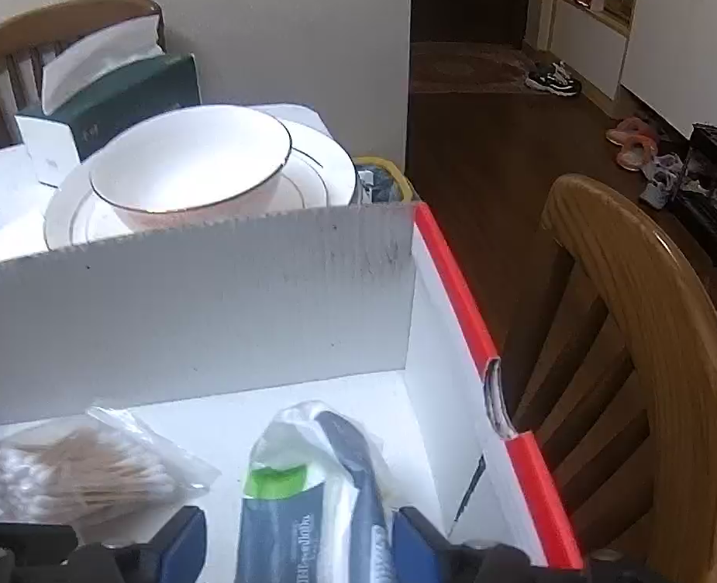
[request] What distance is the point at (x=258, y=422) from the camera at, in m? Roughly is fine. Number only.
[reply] 0.28
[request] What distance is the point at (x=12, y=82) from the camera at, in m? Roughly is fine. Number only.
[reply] 1.01
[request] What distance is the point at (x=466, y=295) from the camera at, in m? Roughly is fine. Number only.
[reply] 0.20
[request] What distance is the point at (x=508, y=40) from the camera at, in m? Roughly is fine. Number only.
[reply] 2.83
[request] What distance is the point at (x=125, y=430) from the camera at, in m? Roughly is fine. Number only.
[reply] 0.27
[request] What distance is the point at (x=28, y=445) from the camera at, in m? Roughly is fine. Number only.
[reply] 0.21
